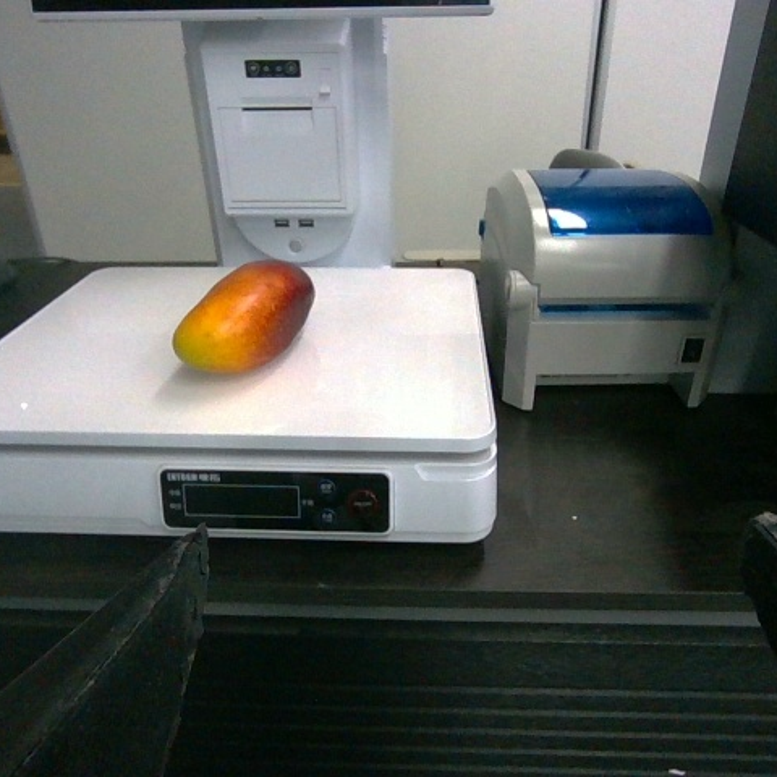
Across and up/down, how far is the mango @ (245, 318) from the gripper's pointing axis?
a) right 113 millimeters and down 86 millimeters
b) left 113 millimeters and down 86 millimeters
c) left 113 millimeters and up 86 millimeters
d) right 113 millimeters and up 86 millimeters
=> b
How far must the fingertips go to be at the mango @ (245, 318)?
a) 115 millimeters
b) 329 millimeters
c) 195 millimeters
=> b
